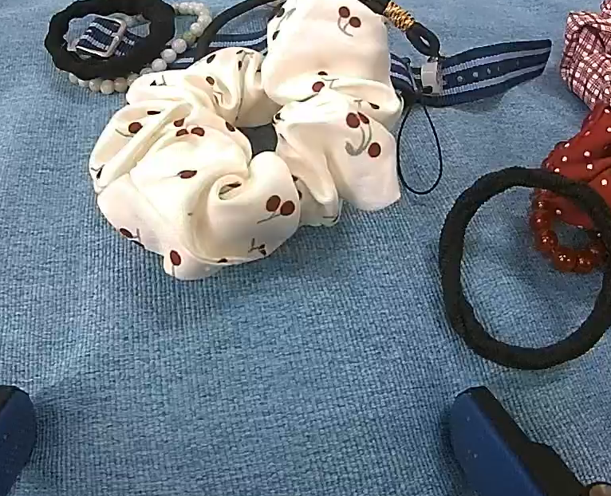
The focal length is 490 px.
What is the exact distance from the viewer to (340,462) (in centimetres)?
9.8

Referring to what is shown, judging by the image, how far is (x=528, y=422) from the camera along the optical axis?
106mm

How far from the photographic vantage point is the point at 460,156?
0.160 metres

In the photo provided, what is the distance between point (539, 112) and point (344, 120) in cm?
11.4

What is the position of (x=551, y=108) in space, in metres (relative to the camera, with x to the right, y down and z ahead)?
(0.106, -0.058, 0.184)

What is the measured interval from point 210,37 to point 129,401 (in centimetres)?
13.1

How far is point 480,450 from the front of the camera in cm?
8.9

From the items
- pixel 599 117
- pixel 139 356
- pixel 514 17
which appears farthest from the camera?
pixel 514 17

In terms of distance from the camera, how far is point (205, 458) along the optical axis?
95 millimetres

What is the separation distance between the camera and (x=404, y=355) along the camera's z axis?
115 millimetres

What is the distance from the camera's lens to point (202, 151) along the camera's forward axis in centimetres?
11.0

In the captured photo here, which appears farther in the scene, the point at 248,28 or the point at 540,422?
the point at 248,28

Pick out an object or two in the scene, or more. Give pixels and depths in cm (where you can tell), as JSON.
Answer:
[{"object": "pale bead bracelet", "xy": [169, 51]}, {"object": "navy striped strap", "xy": [488, 67], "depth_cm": 17.7}, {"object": "blue knitted cloth", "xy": [233, 354], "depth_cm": 11.1}, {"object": "white cherry-print scrunchie", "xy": [249, 147]}, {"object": "plain black hair band", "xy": [456, 290]}]

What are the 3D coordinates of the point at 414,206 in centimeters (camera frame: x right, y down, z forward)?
(3.3, -1.2, 14.4)

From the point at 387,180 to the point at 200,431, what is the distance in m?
0.073

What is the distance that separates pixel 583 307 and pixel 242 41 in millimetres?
147

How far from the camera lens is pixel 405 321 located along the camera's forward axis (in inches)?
4.74

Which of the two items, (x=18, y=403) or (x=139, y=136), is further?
(x=139, y=136)
